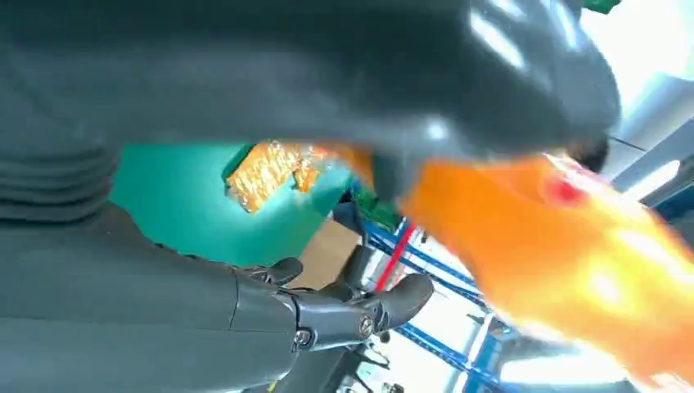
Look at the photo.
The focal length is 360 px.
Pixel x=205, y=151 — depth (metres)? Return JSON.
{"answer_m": 0.409}
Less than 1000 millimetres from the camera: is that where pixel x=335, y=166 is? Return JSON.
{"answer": true}
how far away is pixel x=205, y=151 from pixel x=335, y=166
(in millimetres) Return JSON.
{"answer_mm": 429}
